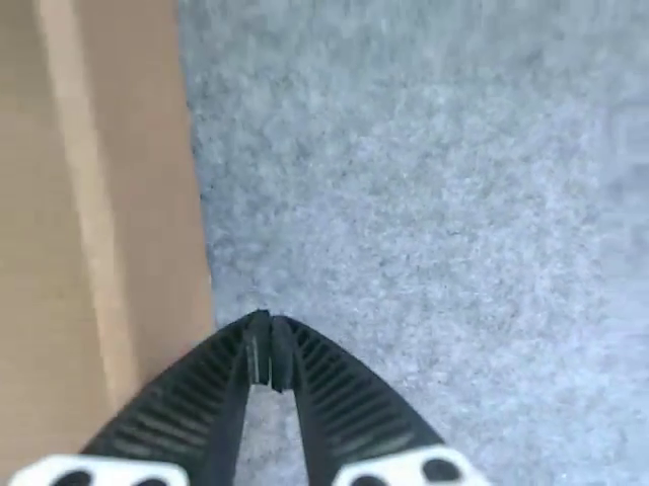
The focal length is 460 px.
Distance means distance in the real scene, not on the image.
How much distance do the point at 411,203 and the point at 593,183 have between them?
0.062 meters

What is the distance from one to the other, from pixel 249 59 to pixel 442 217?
0.277 feet

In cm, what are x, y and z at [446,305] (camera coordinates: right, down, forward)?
(4.0, 2.2, 16.4)

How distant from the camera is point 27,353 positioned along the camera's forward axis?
0.505ft

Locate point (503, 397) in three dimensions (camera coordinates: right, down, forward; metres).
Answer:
(0.062, 0.057, 0.168)

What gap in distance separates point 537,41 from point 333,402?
0.132 meters

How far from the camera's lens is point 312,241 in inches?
6.38

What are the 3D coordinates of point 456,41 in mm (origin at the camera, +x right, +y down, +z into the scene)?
(40, -67, 151)

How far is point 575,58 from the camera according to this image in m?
0.151

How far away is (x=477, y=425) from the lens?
6.70 inches

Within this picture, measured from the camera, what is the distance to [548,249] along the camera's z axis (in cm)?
16.0

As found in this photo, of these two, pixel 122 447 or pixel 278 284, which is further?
pixel 278 284

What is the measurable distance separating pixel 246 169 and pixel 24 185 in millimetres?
70

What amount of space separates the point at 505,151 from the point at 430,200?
3.0cm

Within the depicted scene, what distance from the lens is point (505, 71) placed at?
152 millimetres

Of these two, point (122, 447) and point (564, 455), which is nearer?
point (122, 447)

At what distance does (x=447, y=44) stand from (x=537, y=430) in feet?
0.465

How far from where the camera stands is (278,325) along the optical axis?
0.120m

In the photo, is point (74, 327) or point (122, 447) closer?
point (122, 447)

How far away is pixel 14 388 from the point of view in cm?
15.6

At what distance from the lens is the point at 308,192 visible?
15.9 cm
